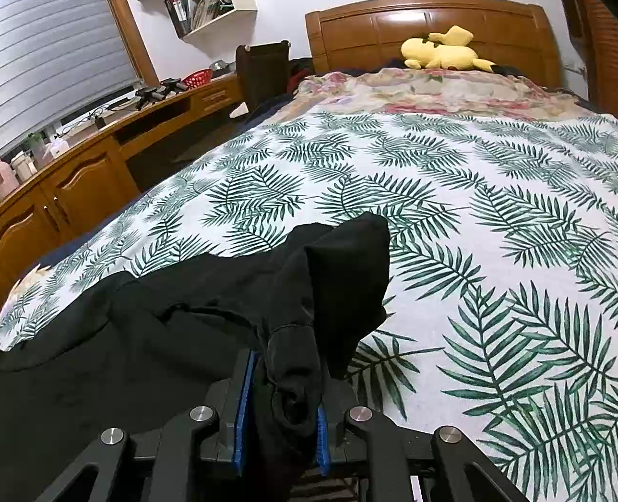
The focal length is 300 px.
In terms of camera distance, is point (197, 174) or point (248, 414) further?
point (197, 174)

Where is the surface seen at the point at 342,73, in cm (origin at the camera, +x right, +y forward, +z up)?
(19.1, 137.2, 92.9)

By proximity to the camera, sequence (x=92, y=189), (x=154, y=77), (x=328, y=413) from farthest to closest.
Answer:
1. (x=154, y=77)
2. (x=92, y=189)
3. (x=328, y=413)

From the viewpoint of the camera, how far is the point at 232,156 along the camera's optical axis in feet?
2.376

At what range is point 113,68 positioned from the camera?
1.258 meters

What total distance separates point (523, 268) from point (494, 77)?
3.817ft

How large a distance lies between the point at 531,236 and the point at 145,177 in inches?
55.28

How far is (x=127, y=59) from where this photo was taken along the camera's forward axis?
132.1 cm

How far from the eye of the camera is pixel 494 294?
0.705ft

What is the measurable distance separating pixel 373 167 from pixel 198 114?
1.330 meters

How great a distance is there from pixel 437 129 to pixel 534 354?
1.824 ft

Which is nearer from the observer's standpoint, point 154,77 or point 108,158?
point 108,158

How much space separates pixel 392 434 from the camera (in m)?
0.065

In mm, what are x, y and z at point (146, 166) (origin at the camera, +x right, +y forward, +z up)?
(-739, 1213, 412)

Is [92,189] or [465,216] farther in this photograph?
[92,189]

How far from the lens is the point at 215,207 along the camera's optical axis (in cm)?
47.6

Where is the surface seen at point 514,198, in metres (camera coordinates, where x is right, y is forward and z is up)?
(0.268, 0.322, 0.075)

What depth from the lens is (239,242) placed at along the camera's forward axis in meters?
0.372

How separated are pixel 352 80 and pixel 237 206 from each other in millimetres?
1154

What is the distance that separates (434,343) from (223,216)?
0.356m

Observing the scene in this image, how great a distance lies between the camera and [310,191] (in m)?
0.444

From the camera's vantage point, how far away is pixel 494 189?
0.347 meters

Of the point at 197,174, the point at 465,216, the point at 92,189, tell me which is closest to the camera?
the point at 465,216
